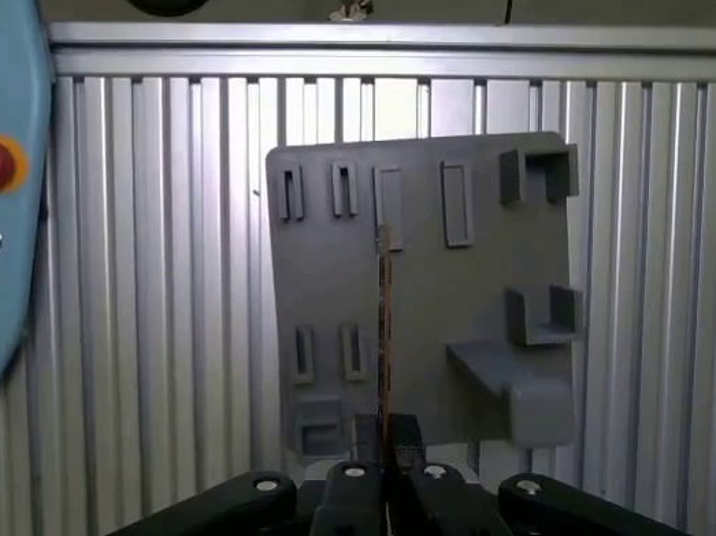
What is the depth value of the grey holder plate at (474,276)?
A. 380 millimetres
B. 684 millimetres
A. 380 millimetres
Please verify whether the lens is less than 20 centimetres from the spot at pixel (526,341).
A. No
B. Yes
A. No
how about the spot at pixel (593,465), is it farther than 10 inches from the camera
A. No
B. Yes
B. Yes
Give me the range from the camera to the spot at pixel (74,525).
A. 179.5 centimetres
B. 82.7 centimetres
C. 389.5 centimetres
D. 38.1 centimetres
D. 38.1 centimetres
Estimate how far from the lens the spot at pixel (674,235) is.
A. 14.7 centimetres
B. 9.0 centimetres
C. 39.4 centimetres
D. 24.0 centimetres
C. 39.4 centimetres
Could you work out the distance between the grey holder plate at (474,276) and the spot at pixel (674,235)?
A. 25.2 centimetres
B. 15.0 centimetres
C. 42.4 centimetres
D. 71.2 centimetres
B. 15.0 centimetres
